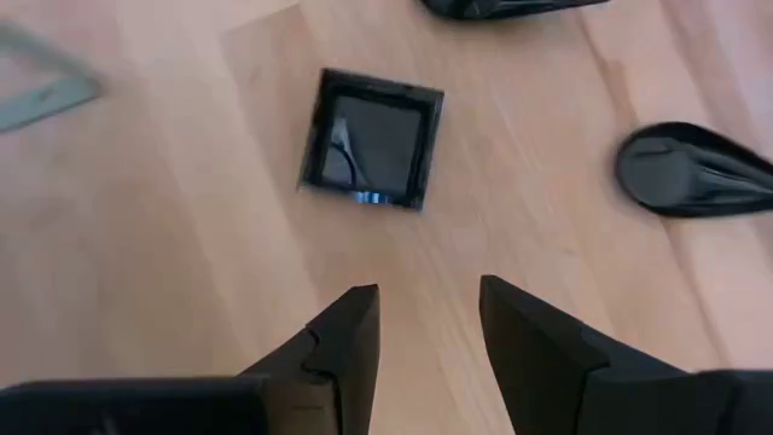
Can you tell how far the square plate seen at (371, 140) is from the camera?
roughly 206 mm
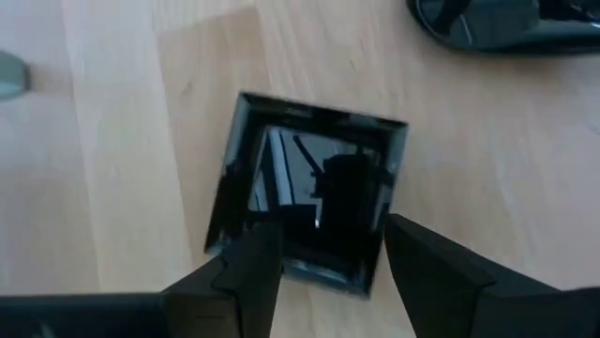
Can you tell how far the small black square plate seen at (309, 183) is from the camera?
roughly 117 mm
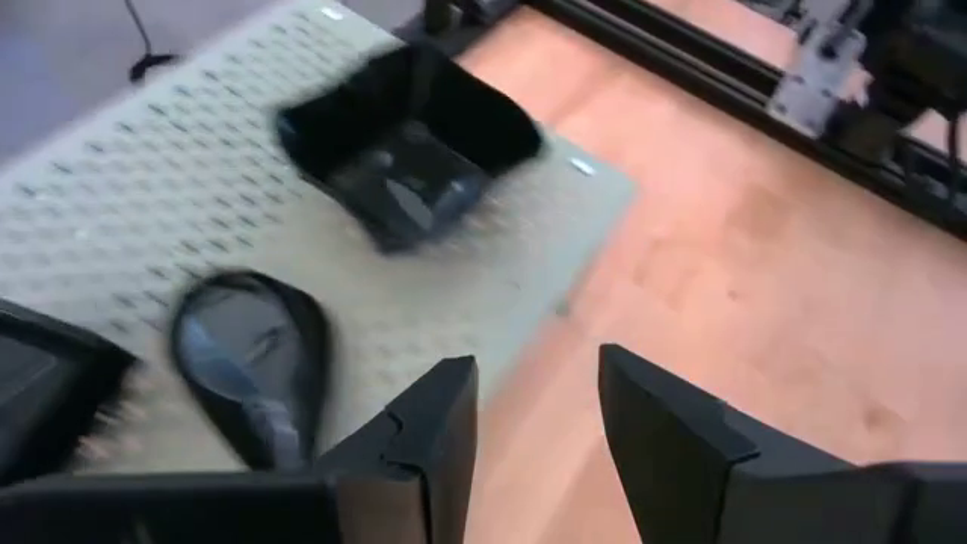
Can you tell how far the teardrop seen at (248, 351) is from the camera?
roughly 169 mm
